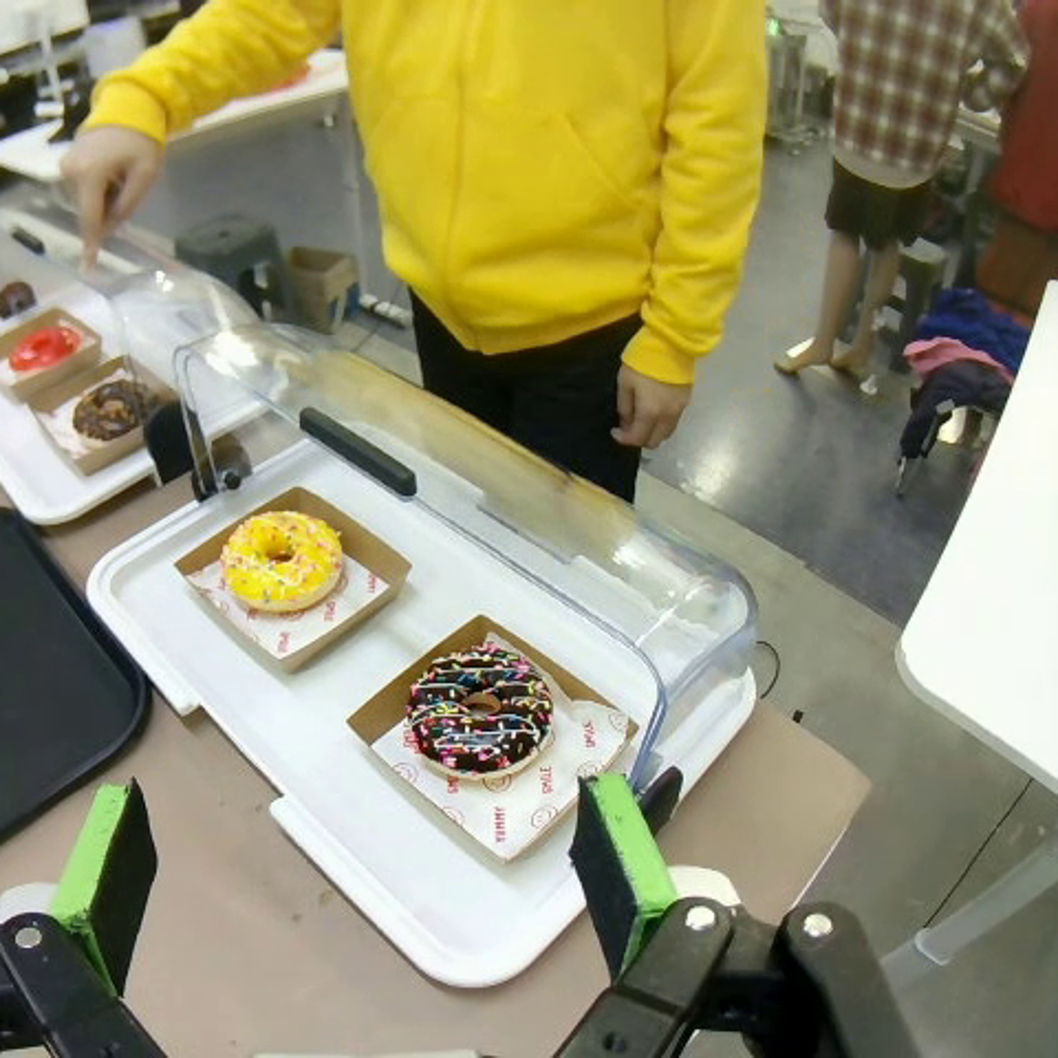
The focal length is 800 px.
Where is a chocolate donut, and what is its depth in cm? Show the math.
Location: (479, 706)
Opposite edges: (413, 733), (548, 691)
Size in the image = √((548 - 413)² + (733 - 691)²) = 141 px
Real size ≈ 9.0 cm
Depth = focal length · real size / size in the image = 800 · 9.0 / 141 = 51.1 cm
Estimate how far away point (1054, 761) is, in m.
0.459
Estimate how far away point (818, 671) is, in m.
1.467
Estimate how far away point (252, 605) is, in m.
0.588
